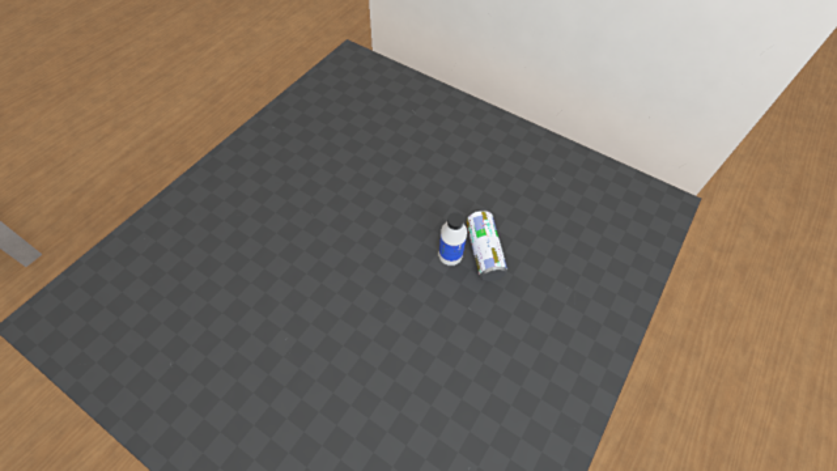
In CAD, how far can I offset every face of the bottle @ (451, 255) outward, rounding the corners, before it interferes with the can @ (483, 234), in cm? 1.8 cm.
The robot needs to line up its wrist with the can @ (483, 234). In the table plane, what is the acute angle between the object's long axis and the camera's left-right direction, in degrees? 82°.
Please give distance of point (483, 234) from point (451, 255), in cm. 7.3 cm.
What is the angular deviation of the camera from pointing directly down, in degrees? 33°.
